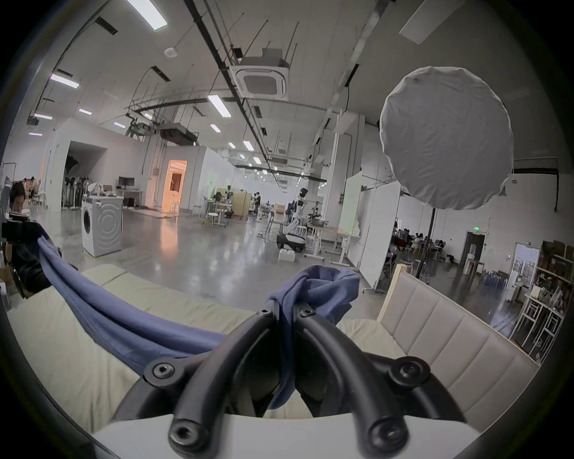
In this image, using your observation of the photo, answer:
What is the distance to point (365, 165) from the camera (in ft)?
21.079

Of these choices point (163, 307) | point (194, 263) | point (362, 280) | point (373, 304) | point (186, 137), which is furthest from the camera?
point (186, 137)

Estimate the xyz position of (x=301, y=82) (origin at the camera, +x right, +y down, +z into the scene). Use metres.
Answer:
(0.434, -4.420, 3.798)

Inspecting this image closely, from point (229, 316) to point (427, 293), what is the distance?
3.184 ft

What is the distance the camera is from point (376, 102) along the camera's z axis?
3790 millimetres

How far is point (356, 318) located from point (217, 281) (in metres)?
1.722

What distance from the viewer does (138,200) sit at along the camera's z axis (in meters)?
5.284

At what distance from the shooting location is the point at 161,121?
187.50 inches

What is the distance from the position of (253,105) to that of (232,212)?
449.9 cm

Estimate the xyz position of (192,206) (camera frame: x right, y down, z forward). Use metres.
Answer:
(-3.889, -0.971, 6.201)

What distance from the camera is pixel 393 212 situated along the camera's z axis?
2.187 meters

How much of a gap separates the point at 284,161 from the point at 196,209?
431.3 cm

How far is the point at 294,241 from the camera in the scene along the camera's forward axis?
152.80 inches

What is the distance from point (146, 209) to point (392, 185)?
8113 millimetres

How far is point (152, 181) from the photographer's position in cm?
554.6

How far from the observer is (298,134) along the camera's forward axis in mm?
6965

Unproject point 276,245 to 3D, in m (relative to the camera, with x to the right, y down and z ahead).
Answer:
(-0.286, 0.403, 4.426)

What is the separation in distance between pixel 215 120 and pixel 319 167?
5.047 meters

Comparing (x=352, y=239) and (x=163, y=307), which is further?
(x=352, y=239)

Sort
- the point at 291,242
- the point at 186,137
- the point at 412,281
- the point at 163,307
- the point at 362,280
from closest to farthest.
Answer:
1. the point at 163,307
2. the point at 412,281
3. the point at 362,280
4. the point at 291,242
5. the point at 186,137

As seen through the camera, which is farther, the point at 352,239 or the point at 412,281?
the point at 352,239

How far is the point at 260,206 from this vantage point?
713.1 centimetres

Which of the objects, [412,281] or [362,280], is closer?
[412,281]
